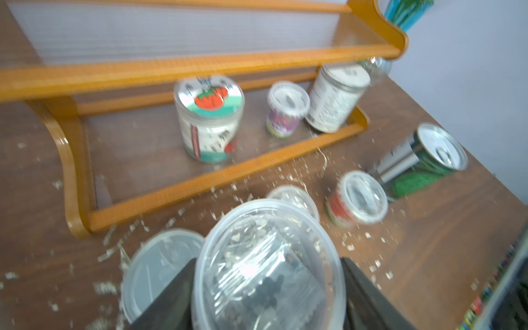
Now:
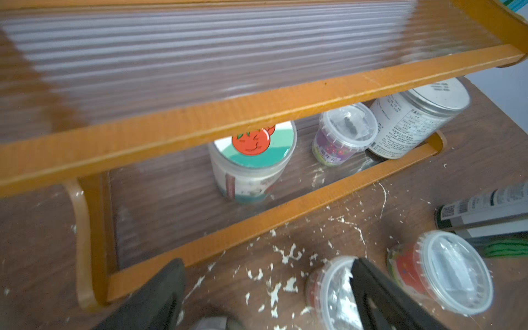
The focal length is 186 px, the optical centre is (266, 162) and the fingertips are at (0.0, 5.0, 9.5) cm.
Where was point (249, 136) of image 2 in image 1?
[208, 98]
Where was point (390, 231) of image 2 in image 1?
[328, 185]
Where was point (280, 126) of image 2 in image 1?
[232, 93]
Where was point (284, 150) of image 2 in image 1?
[234, 107]
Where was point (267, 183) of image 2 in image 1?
[225, 139]
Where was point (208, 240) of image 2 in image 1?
[177, 187]
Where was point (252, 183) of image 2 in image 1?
[211, 135]
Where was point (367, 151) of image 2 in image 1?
[310, 128]
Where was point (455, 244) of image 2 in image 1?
[365, 179]
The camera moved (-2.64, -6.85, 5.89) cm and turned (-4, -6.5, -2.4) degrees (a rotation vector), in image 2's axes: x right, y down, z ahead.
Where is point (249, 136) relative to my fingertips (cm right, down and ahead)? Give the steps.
In image 1: (208, 98)
Lens distortion: small, but non-square pixels can throw off triangulation
Estimated depth ≈ 16.5 cm
Right of the camera = (x - centre x) × depth / focal length = (249 - 266) × 16.5 / 186 = -1.5 cm
Down from the camera = (y - centre y) × depth / focal length = (136 - 162) × 16.5 / 186 = -2.3 cm
From the fingertips = (right, down, depth) - fingertips = (-1.5, -2.3, 16.5) - (0.0, 5.0, 9.5) = (-1.5, -7.3, 7.0) cm
Would the fingertips close on that exact spot? no
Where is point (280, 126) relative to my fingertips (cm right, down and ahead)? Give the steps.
In image 1: (232, 93)
Lens distortion: small, but non-square pixels can throw off triangulation
Estimated depth ≈ 17.5 cm
Right of the camera ≈ 1.4 cm
Down from the camera ≈ -3.2 cm
From the fingertips = (right, down, depth) - fingertips = (1.4, -3.2, 17.5) - (0.0, 5.0, 9.5) = (1.4, -8.2, 8.0) cm
Would the fingertips close on that exact spot? no
